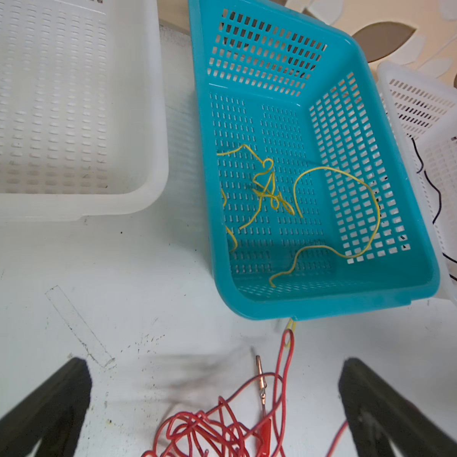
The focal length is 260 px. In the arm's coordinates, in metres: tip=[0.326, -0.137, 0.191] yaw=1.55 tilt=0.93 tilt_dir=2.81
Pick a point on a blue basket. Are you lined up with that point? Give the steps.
Blue basket: pixel (286, 89)
Going straight down, the gripper lands at: (144, 357)
Error right in the image ≈ 0.183 m
Error up in the image ≈ 0.363 m
Image right, in the arm's axes = (cos(yaw), sin(yaw)) = (cos(1.55), sin(1.55)) = (0.021, 1.000)
Image up, in the arm's axes = (-sin(yaw), cos(yaw)) = (-1.000, 0.021)
Move = error right × image right + error up × image up = 0.183 × (0.021, 1.000) + 0.363 × (-1.000, 0.021) = (-0.359, 0.191) m
New position = tip + move = (0.326, -0.137) + (-0.359, 0.191) = (-0.033, 0.054) m
Length of the move = √((-0.359)² + 0.191²) = 0.407 m
Lined up (within 0.02 m)? 0.407 ≥ 0.02, so no
